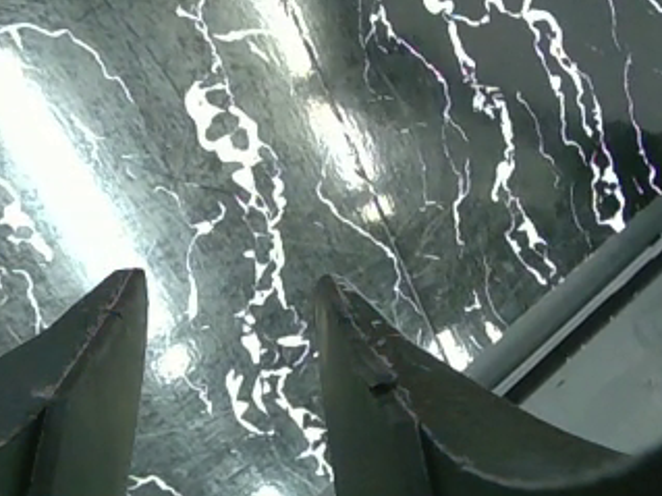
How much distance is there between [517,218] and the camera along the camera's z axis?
439 mm

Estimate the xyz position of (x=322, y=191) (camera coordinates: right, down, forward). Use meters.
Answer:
(-0.004, -0.026, 0.370)

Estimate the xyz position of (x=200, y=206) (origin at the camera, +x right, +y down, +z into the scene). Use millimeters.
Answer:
(-55, -17, 337)

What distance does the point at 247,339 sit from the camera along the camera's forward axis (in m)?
0.36

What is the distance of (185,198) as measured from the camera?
333 mm

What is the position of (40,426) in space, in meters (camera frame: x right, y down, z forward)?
(-0.027, 0.017, 0.075)

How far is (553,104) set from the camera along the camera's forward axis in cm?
43.8

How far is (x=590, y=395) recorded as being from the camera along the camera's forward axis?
493 mm

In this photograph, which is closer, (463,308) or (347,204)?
(347,204)

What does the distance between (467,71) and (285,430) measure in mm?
194

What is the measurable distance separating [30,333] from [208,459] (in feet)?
0.34

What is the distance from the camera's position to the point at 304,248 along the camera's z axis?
370 mm

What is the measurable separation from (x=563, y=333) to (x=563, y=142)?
11.4cm

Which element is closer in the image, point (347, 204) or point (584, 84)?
point (347, 204)

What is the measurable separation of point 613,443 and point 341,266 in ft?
0.76

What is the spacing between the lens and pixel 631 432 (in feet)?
1.70

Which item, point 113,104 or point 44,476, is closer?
point 44,476

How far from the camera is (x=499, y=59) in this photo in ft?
1.35

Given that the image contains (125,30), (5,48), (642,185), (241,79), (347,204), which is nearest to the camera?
(5,48)

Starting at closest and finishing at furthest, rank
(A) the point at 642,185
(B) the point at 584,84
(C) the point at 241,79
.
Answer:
(C) the point at 241,79 < (B) the point at 584,84 < (A) the point at 642,185

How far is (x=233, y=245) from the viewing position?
35.0 centimetres

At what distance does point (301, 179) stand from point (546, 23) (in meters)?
0.16

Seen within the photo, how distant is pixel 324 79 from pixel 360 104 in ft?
0.07
